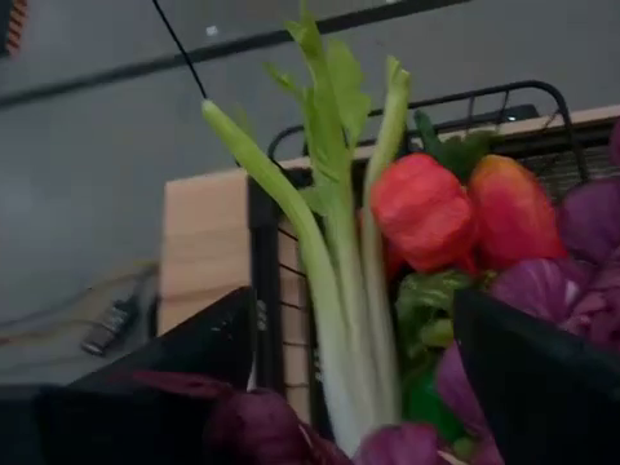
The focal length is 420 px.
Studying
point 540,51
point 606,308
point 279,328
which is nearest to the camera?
point 606,308

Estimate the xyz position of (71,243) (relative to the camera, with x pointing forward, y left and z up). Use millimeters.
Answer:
(1588, 895, -42)

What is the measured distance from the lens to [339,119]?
0.296m

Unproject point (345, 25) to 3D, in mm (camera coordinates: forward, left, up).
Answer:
(1566, -134, 778)

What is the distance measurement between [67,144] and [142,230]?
0.582 meters

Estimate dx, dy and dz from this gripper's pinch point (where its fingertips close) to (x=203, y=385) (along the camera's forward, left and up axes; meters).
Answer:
(-0.039, 0.031, -0.006)

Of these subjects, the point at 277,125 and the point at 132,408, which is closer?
the point at 132,408

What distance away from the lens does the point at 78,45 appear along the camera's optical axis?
1.921m

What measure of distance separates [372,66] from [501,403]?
5.057 feet

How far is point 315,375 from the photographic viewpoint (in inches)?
15.15

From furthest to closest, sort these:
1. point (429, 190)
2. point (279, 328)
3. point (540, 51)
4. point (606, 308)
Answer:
point (540, 51)
point (279, 328)
point (429, 190)
point (606, 308)

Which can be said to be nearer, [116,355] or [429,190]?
[429,190]

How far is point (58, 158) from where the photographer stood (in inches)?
68.37

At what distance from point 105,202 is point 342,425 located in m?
1.550

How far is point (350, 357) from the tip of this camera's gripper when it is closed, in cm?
21.0

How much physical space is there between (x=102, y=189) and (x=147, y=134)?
27.1 centimetres

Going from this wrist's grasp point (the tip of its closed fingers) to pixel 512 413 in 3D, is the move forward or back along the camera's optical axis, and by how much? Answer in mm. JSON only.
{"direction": "back", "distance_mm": 30}

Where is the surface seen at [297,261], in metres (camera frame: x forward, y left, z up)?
(0.425, 0.012, -0.029)

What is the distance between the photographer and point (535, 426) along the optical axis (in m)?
0.072

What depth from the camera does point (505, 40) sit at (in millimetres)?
1378

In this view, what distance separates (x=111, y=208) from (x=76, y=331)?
0.456 meters

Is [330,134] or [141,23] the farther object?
[141,23]

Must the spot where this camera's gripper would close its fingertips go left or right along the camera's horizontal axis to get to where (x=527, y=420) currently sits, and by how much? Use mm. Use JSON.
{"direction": "right", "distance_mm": 27}

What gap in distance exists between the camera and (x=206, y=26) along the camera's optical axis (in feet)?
5.738

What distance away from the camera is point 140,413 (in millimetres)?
51

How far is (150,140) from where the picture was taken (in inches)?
64.52

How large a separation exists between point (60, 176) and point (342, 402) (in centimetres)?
177.5
